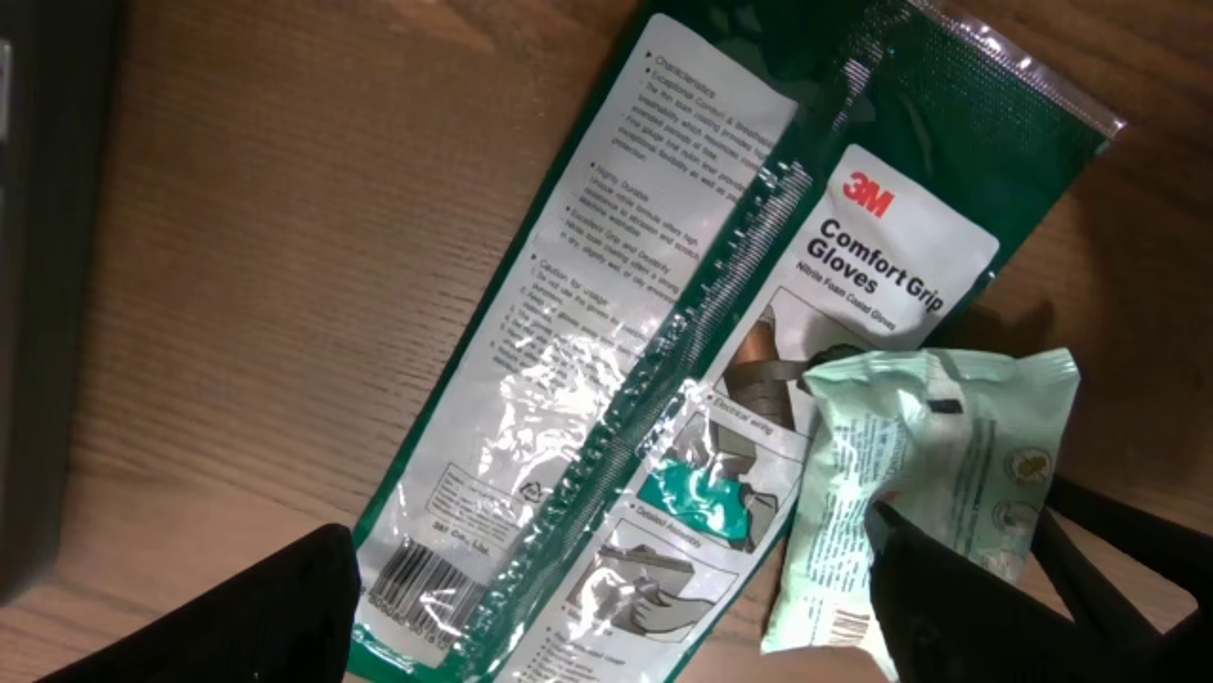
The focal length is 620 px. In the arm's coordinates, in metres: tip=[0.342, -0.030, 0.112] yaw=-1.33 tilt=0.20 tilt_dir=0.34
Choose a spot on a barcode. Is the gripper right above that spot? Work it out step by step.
Barcode: pixel (423, 590)
Spot straight below the gripper: (615, 358)
Error right in the picture: about -0.074 m
Error up in the picture: about -0.099 m
Picture right, in the arm's axes = (cos(yaw), sin(yaw)) = (cos(-1.33), sin(-1.33)) = (0.238, -0.971)
Picture up, in the arm's axes = (-sin(yaw), cos(yaw)) = (0.971, 0.238)
Move = error right * picture right + error up * picture up = -0.074 * (0.238, -0.971) + (-0.099) * (0.971, 0.238) = (-0.114, 0.048) m
Target = tip + move = (0.342, -0.030) + (-0.114, 0.048) = (0.228, 0.018) m
Distance to move = sqrt((-0.114)^2 + 0.048^2) = 0.124 m
Lined up (within 0.02 m)? 0.124 >= 0.02, so no
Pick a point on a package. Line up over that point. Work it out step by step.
Package: pixel (823, 154)
Spot straight below the gripper: (615, 358)
Error right in the picture: about 0.063 m
Error up in the picture: about 0.066 m
Picture right, in the arm's axes = (cos(yaw), sin(yaw)) = (cos(-1.33), sin(-1.33)) = (0.238, -0.971)
Picture up, in the arm's axes = (-sin(yaw), cos(yaw)) = (0.971, 0.238)
Move = error right * picture right + error up * picture up = 0.063 * (0.238, -0.971) + 0.066 * (0.971, 0.238) = (0.079, -0.045) m
Target = tip + move = (0.342, -0.030) + (0.079, -0.045) = (0.421, -0.075) m
Distance to move = sqrt(0.079^2 + (-0.045)^2) = 0.091 m
Lined up already (within 0.02 m)? 0.091 >= 0.02, so no
